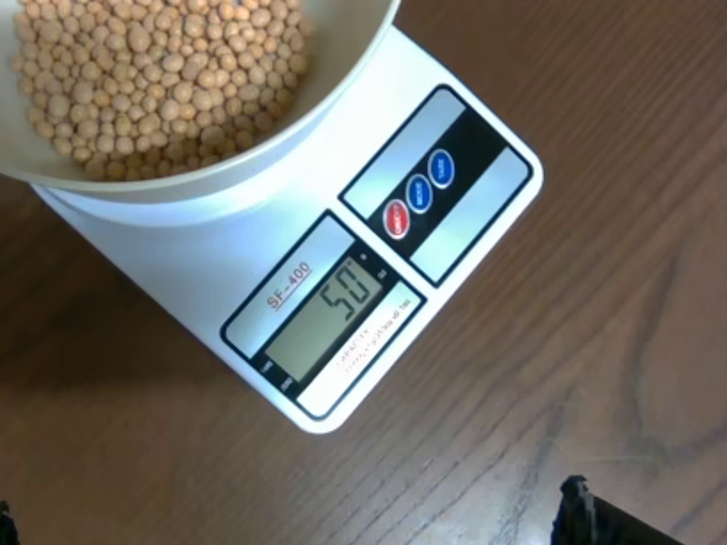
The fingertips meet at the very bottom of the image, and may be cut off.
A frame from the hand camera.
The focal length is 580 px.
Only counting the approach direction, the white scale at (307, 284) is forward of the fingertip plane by 149 millimeters.
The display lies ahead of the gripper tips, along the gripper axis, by 145 millimeters.
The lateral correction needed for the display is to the right.
